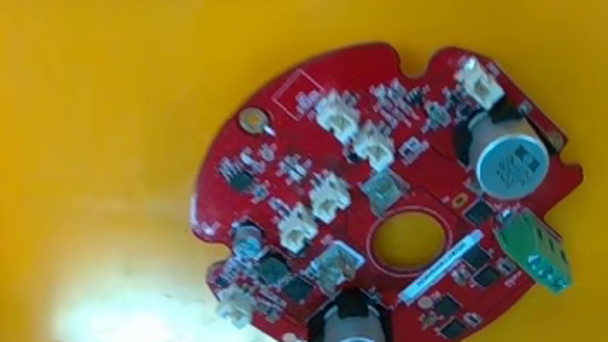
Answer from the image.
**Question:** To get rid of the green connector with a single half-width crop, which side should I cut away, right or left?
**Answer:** Right

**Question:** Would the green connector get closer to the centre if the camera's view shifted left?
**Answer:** No

